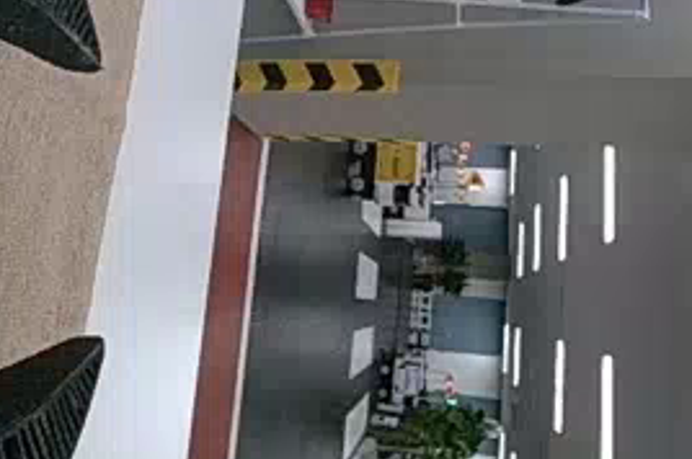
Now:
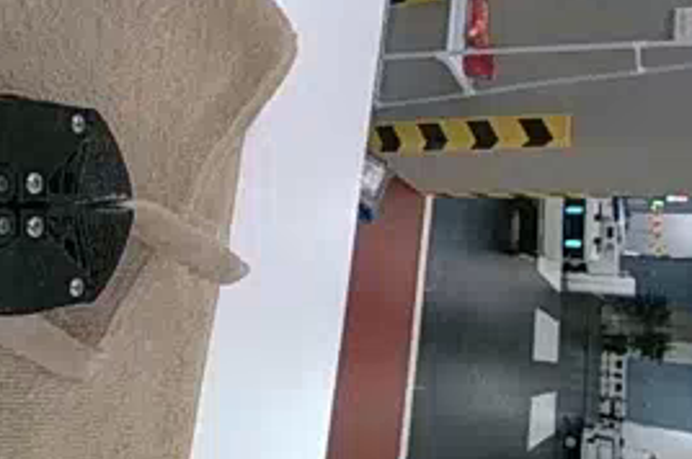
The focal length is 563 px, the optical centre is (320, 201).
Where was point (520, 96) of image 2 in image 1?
[355, 41]
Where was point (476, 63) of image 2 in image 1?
[316, 4]
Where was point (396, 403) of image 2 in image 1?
[232, 339]
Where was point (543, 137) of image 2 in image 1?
[375, 83]
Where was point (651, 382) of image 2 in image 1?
[451, 315]
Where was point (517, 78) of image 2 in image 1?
[354, 23]
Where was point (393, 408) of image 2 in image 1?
[230, 344]
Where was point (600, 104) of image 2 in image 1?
[425, 54]
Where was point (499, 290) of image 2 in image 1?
[327, 233]
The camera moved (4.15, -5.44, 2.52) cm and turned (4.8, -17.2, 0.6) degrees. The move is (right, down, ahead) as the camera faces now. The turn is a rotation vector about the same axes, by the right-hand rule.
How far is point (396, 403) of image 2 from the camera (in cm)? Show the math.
Same point in image 1: (232, 339)
Lens distortion: small
Corrected for the turn = (232, 339) rotated by (-4.8, 17.2, -0.6) degrees = (404, 390)
Parallax in y = 390 - 403 = -13 px
Pixels from centre = 390 - 201 = 189 px
Depth = (focal length * move down - pixels from centre * move ahead) / parallax = (563 * (-5.44) - 189 * 2.52) / (-13) = (-3062.72 - 476.28) / (-13) = -3539 / (-13) = 272.2 cm
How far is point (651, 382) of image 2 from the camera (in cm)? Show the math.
Same point in image 1: (451, 315)
Lens distortion: small
Corrected for the turn = (451, 315) rotated by (-4.8, 17.2, -0.6) degrees = (656, 381)
Parallax in x = 656 - 651 = 5 px, too small to triangulate
Depth ~ 1256.6 cm
